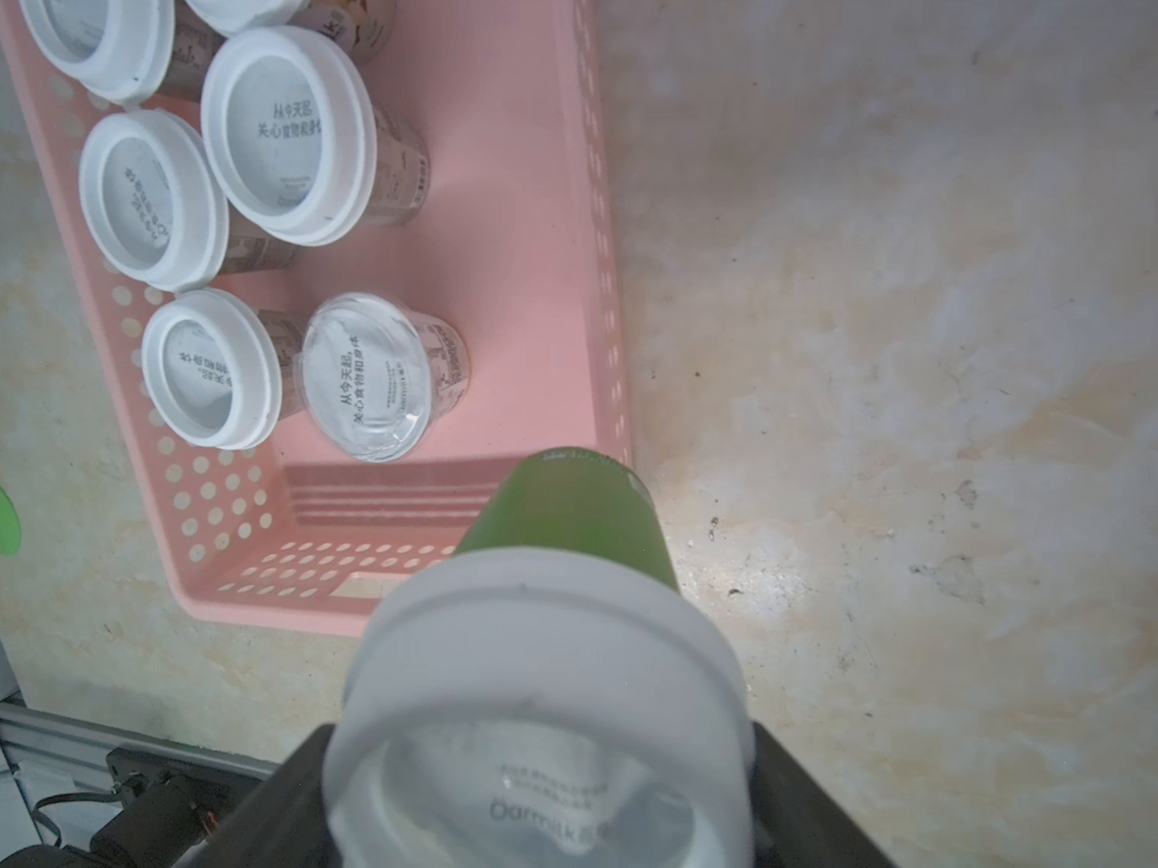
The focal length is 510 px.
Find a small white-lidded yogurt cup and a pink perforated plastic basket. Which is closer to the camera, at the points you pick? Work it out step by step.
Small white-lidded yogurt cup: pixel (385, 358), depth ≈ 23.0 cm
Pink perforated plastic basket: pixel (278, 520), depth ≈ 32.9 cm
Depths: 23.0 < 32.9
Closer to the camera: small white-lidded yogurt cup
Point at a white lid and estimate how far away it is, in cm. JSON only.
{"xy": [288, 132], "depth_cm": 20.0}
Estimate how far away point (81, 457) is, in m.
0.43
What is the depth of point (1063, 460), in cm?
20.5
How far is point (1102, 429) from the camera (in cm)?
19.8
